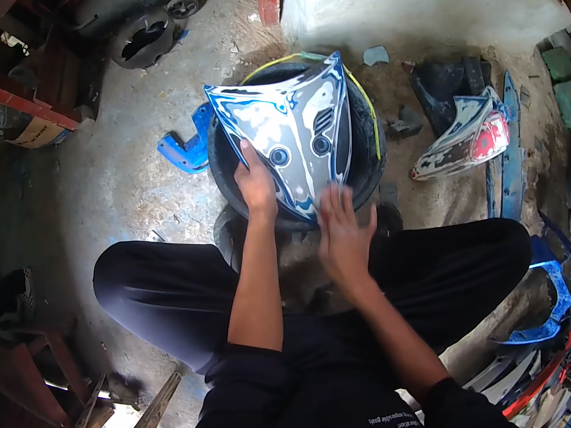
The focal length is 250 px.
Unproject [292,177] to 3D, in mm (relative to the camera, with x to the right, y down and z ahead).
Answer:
(12, -61, 419)

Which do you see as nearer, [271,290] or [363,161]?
[271,290]

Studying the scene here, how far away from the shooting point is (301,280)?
712 millimetres

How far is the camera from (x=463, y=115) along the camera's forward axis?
539mm

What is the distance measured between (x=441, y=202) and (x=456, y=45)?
606mm

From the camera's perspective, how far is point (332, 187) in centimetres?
42.3

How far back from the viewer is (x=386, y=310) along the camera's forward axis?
33.2 cm

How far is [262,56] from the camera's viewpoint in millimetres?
689

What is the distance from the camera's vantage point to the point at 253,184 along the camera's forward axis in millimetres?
399

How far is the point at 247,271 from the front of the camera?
36.3 cm

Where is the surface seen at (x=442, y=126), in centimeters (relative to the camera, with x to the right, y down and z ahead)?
(50.0, -28.5, 65.8)

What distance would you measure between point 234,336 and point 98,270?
219mm

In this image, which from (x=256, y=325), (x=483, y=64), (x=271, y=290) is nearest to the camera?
(x=256, y=325)

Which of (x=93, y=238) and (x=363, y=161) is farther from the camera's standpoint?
(x=93, y=238)

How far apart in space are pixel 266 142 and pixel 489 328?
1.101 meters

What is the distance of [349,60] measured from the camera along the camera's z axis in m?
0.661

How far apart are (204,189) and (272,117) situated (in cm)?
38.4

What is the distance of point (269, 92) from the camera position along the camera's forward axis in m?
0.387

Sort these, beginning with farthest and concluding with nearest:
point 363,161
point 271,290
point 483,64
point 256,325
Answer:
point 483,64, point 363,161, point 271,290, point 256,325

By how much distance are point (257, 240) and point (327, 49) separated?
1.952ft

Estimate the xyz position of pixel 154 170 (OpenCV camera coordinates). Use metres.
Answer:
(-0.411, -0.138, 0.706)

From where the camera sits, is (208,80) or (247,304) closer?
(247,304)

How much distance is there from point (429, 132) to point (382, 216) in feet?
1.040
